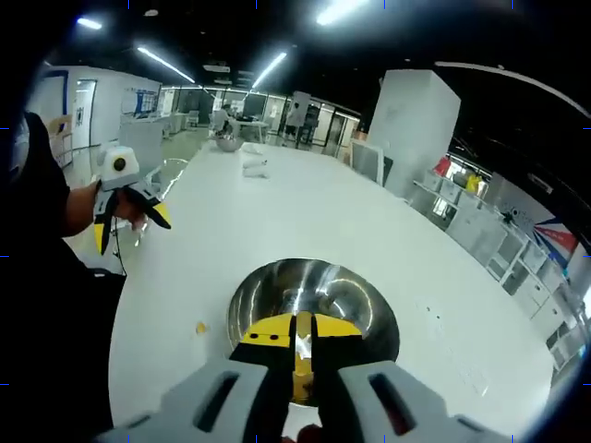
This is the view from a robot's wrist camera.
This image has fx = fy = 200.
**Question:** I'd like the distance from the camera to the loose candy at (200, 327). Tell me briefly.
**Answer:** From the viewpoint of this photo, the loose candy at (200, 327) is 0.217m away.

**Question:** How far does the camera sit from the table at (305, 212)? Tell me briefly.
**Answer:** Relative to the camera, the table at (305, 212) sits at a depth of 0.615m.

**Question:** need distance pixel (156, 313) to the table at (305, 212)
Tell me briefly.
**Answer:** Between pixel (156, 313) and the table at (305, 212), the distance is 0.497m.

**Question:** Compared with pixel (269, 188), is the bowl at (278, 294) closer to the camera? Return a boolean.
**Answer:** True

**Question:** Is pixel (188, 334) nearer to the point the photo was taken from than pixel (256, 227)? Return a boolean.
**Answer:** True

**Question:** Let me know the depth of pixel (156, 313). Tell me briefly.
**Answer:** In camera coordinates, pixel (156, 313) has a depth of 0.203m.

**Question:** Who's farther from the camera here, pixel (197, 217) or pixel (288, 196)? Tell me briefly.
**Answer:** Between pixel (288, 196) and pixel (197, 217), the one that lies farther from the camera is pixel (288, 196).

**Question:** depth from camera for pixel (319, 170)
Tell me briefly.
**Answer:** In this image, the depth of pixel (319, 170) is roughly 1.204m.

